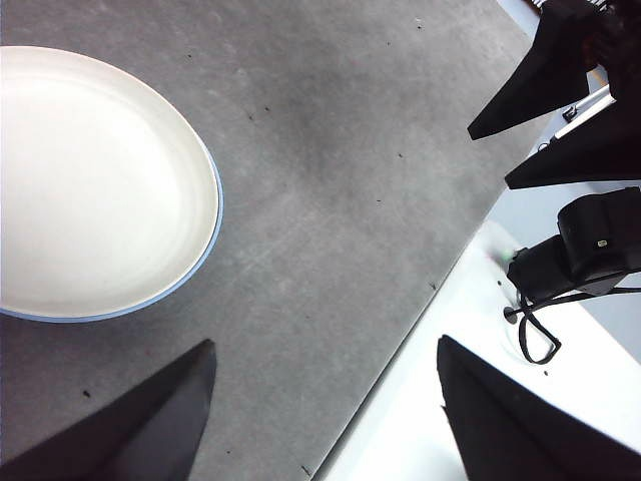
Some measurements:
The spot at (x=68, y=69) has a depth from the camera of 34 cm.
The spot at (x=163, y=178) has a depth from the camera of 37 cm.
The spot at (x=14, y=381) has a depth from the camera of 27 cm.
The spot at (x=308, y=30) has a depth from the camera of 54 cm.
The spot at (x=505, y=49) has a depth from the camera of 77 cm.
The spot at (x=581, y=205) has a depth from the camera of 46 cm.
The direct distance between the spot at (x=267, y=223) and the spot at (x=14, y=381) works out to 21 cm.
